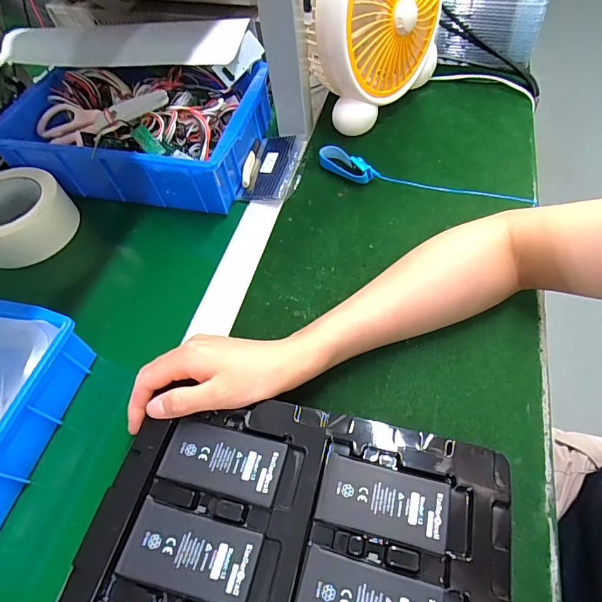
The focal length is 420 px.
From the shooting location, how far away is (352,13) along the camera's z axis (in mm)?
433

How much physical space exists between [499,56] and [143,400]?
68.0 centimetres

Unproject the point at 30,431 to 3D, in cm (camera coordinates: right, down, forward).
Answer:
(-21.6, 10.4, 36.7)

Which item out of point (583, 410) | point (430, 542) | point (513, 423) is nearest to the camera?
point (430, 542)

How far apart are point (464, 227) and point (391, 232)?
0.311 feet

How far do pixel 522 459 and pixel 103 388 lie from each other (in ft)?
1.277

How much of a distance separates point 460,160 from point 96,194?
46.3cm

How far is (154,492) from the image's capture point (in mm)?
321

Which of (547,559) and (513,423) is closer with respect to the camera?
(547,559)

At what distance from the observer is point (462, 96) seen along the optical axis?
579 millimetres

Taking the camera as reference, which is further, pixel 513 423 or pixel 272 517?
pixel 513 423

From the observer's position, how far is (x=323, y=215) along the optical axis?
49.4 cm

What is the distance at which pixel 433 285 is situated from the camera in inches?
14.11

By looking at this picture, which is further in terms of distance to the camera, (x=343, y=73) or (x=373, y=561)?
(x=343, y=73)

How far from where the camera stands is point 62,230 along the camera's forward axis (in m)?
0.505

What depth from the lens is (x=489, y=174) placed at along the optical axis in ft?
1.631

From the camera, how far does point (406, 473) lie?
30.6cm

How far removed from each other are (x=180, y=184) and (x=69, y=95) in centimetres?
20.0

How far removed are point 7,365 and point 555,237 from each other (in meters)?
0.493

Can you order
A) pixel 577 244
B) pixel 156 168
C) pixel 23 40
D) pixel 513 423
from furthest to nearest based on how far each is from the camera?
pixel 23 40 > pixel 156 168 > pixel 513 423 > pixel 577 244

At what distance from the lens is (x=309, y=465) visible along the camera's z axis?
31.5 cm

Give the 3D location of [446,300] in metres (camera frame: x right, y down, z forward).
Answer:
(0.131, -0.001, 0.363)

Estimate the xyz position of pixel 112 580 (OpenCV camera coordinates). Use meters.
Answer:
(-0.120, 0.179, 0.297)
